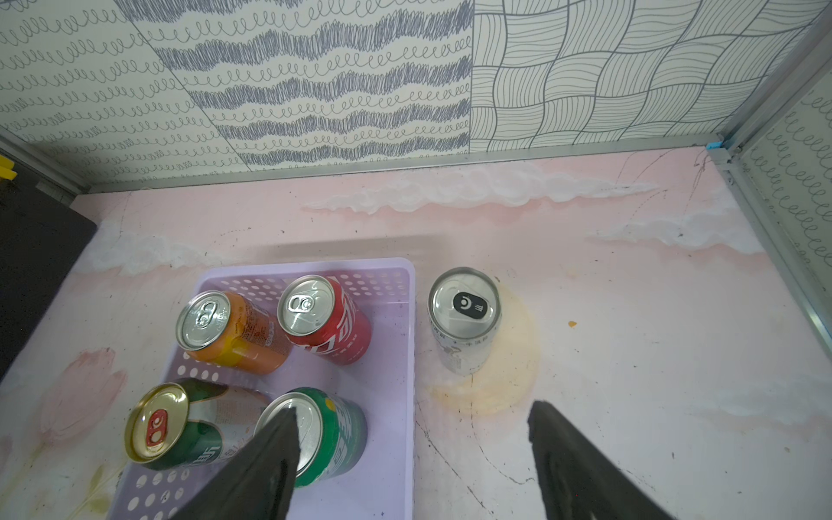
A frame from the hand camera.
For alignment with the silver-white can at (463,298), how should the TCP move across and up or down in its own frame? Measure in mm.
You'd move 37 mm to the right and 36 mm down.

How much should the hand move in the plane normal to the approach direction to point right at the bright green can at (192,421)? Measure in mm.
The in-plane displacement from the gripper axis to the bright green can at (192,421) amounts to 181 mm to the left and 133 mm down.

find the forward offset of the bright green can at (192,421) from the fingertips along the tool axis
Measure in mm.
92 mm.

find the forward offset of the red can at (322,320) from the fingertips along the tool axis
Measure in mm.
144 mm.

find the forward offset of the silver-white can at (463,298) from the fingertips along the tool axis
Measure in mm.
118 mm.

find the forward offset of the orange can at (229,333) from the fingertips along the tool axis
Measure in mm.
148 mm.

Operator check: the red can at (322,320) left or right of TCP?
Left for the red can at (322,320).

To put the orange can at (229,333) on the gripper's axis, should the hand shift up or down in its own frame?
In the tool frame, the vertical direction toward the orange can at (229,333) is down.

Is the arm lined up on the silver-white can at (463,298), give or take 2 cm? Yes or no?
No

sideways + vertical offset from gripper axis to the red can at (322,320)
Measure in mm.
The in-plane displacement from the gripper axis to the red can at (322,320) amounts to 82 mm to the left and 76 mm down.

